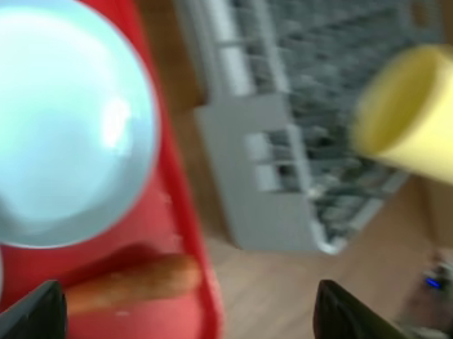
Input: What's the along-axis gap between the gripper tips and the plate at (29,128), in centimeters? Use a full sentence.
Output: Projected onto the approach axis, the distance from the fingertips to the plate at (29,128) comes to 21.1cm.
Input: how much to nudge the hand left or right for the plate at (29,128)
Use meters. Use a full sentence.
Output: The left/right displacement of the plate at (29,128) relative to the tool tip is 0.120m to the left.
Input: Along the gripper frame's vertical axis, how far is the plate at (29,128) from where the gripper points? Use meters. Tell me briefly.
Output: Move the gripper 0.046m down.
